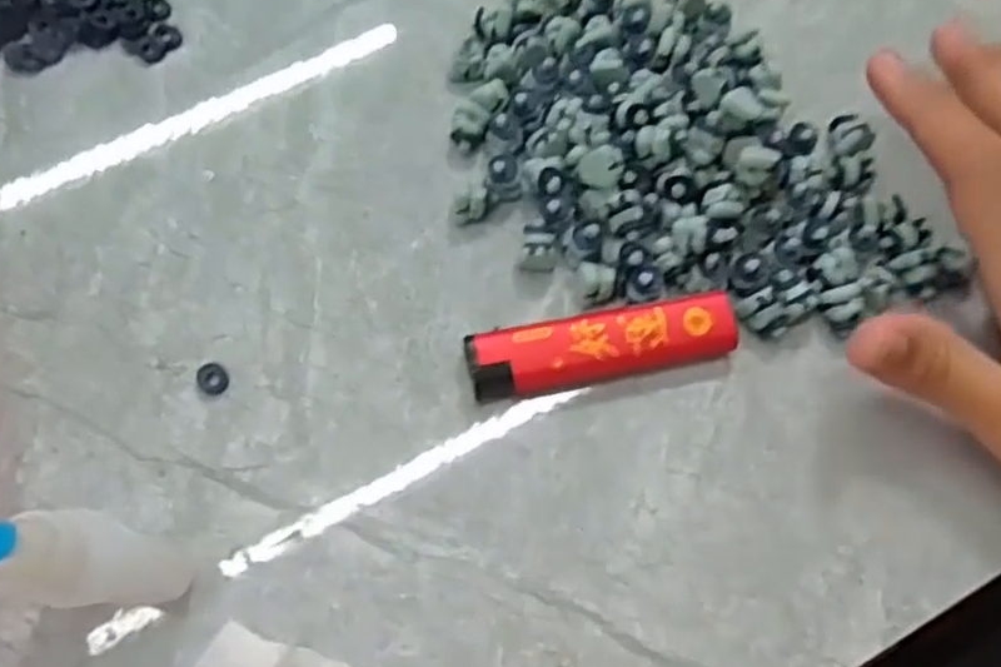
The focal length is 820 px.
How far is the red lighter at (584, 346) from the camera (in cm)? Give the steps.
Opposite edges: (467, 370), (736, 320)
Real size ≈ 7.9 cm
Size in the image = √((736 − 467)² + (370 − 320)²) = 274 px
Depth = focal length × real size / size in the image = 820 × 7.9 / 274 = 23.6 cm
